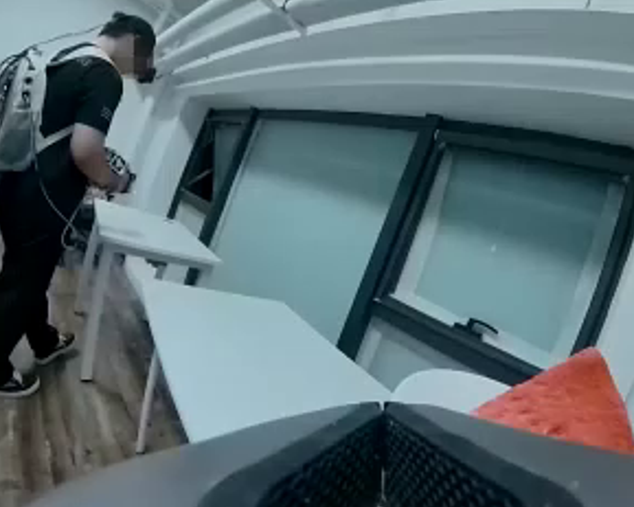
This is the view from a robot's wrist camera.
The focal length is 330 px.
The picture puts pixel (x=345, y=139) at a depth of 1.80 m.
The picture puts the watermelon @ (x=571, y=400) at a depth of 0.11 m.
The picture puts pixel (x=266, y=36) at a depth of 1.62 m.
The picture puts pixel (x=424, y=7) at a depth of 1.02 m.
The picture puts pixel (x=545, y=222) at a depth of 1.00 m.
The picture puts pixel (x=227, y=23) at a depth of 1.86 m.
